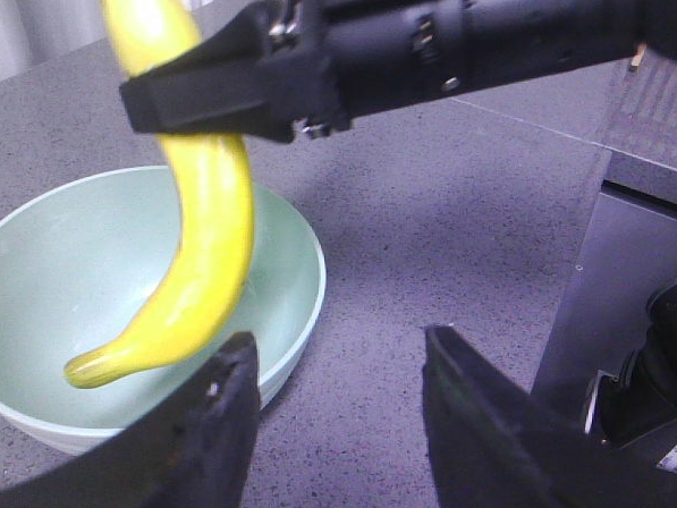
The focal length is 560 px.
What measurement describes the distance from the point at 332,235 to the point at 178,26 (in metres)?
0.273

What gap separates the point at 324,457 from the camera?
34.1cm

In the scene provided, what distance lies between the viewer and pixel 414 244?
1.593ft

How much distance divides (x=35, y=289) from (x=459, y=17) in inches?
11.34

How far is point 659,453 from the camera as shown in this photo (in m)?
0.431

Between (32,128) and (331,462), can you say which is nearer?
(331,462)

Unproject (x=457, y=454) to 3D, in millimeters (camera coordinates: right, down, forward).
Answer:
(19, 32, 92)

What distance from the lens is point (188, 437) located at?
0.237 ft

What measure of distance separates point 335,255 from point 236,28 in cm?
27.6

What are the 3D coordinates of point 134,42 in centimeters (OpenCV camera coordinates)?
(-8.3, -8.6, 22.7)

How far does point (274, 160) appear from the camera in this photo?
55.5 centimetres

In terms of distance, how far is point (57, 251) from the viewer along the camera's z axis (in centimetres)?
35.4

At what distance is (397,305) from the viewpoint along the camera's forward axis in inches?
17.07

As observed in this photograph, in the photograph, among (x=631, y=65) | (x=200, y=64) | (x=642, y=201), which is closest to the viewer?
(x=200, y=64)

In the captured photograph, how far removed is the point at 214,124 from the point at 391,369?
228 millimetres

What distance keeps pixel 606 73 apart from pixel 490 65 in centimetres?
66.5

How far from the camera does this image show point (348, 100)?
0.220 m

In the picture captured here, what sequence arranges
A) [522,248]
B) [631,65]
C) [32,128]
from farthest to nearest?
[631,65] > [32,128] > [522,248]

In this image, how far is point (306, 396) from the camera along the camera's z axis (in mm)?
369

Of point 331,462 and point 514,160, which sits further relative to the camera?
point 514,160

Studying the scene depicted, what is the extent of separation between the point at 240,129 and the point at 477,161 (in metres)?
0.404

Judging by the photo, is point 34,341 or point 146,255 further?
point 146,255

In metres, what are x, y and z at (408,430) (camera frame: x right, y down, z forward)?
(0.045, 0.112, 0.359)
